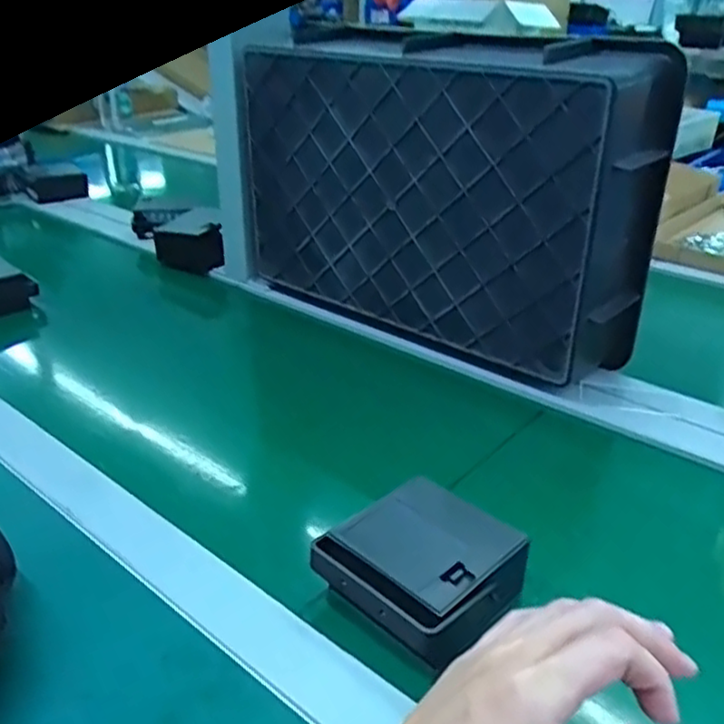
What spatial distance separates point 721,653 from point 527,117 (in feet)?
1.57

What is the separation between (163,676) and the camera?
357 millimetres

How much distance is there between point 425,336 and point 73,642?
414mm

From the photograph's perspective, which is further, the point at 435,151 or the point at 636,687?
the point at 435,151

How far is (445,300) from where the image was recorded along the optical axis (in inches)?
25.29

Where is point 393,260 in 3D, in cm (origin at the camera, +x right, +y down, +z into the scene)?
(3.0, -9.5, 66.6)

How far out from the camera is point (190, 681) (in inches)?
14.06

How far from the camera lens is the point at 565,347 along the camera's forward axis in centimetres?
57.3

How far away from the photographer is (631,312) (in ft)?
1.99

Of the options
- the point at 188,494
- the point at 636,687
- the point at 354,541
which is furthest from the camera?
the point at 188,494

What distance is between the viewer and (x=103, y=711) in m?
0.34

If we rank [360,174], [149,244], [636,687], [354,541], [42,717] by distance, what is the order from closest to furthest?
[636,687], [42,717], [354,541], [360,174], [149,244]

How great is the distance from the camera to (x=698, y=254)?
91.1cm

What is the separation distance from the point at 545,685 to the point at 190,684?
0.19 m

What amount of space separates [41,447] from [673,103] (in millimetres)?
546

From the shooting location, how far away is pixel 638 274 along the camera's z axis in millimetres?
589

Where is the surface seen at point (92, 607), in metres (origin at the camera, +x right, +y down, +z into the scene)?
(-0.150, 0.136, 0.391)

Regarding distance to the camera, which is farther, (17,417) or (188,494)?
(188,494)

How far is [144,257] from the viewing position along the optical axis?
1007 mm

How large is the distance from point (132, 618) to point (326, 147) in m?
0.45

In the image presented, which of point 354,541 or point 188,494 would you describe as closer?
point 354,541

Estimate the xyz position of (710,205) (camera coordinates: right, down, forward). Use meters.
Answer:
(0.541, -0.243, 1.092)

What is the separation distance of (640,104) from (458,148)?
14.5cm
